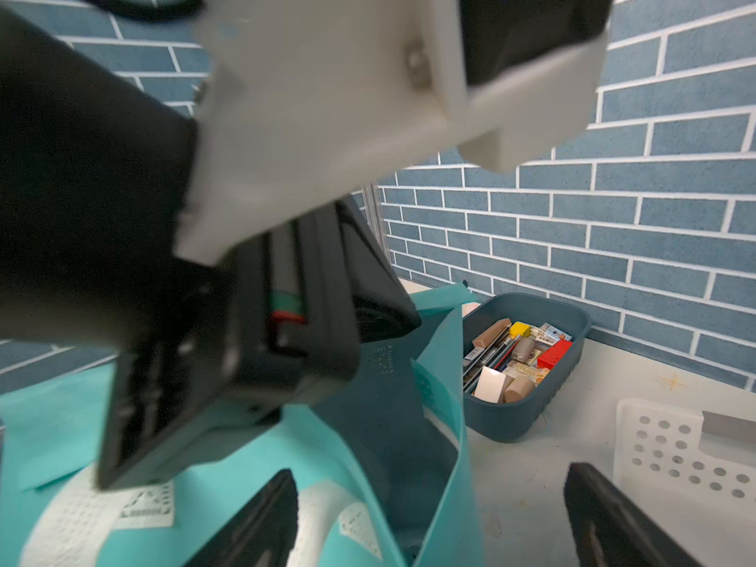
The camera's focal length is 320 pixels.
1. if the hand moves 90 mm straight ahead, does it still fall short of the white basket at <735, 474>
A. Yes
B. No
A
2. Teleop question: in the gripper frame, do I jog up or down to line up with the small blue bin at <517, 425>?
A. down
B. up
A
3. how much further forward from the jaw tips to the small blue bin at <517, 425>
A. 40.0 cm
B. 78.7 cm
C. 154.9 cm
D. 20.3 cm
D
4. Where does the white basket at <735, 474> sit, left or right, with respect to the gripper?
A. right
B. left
A
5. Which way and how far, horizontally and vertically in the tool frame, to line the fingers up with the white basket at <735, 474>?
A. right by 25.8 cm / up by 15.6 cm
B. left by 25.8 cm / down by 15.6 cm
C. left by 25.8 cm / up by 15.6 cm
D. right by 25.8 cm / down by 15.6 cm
D
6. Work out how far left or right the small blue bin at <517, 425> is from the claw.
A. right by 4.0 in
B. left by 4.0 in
A
